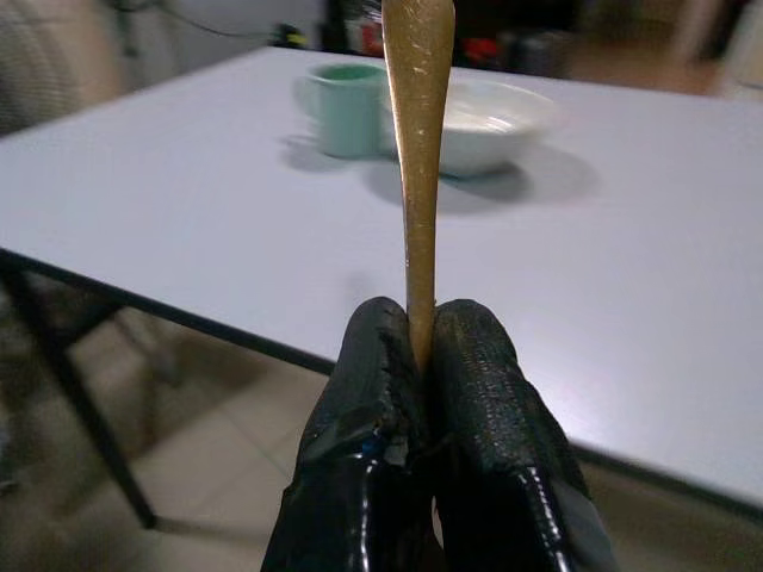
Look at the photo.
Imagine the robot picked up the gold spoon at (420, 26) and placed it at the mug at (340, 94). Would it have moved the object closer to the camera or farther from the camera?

farther

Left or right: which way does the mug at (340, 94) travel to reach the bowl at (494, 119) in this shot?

right

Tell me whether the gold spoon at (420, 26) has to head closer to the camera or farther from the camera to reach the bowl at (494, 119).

farther

